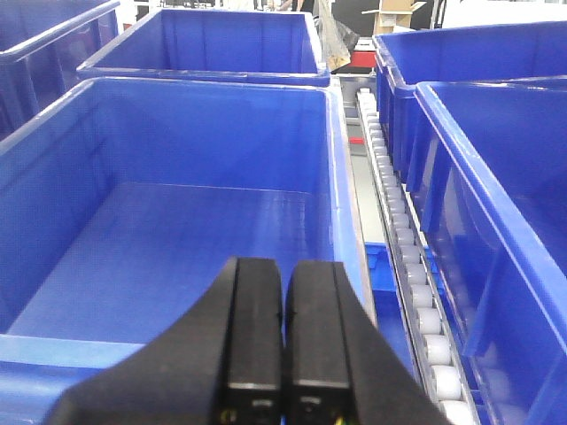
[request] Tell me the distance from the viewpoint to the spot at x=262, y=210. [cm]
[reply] Approximately 59.3 centimeters.
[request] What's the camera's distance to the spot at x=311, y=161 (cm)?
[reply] Somewhere near 60.4 centimeters.
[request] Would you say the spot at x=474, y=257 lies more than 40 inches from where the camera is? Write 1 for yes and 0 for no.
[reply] 0
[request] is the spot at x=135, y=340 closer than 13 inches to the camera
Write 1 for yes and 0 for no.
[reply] 0
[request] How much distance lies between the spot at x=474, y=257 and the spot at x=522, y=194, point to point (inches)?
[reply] Straight line: 12.6 inches.
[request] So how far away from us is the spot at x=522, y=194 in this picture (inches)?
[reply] It's roughly 25.8 inches from the lens.
